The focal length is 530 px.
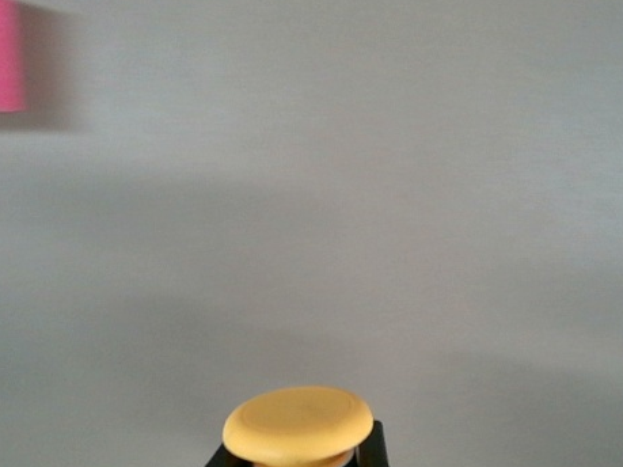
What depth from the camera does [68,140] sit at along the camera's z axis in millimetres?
293

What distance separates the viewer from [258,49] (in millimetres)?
271

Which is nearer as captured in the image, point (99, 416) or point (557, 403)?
point (557, 403)

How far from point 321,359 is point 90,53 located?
0.20m

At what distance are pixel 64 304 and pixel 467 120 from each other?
242 millimetres

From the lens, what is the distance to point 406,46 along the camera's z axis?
25.8cm

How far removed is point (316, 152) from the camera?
0.27m

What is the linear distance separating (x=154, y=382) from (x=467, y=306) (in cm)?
18.0

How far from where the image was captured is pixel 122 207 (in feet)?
0.96

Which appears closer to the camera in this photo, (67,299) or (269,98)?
(269,98)

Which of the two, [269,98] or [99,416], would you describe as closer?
[269,98]

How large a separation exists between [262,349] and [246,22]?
16.9 centimetres

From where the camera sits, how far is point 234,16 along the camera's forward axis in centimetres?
27.2

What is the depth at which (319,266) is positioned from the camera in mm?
276

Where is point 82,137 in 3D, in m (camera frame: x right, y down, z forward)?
(-0.123, -0.051, 0.292)

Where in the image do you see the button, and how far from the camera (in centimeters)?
(296,432), 11.9 centimeters

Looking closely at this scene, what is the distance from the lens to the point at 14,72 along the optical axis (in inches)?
11.26

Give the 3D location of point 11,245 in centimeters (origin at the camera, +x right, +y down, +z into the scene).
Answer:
(-17.0, 0.7, 30.7)
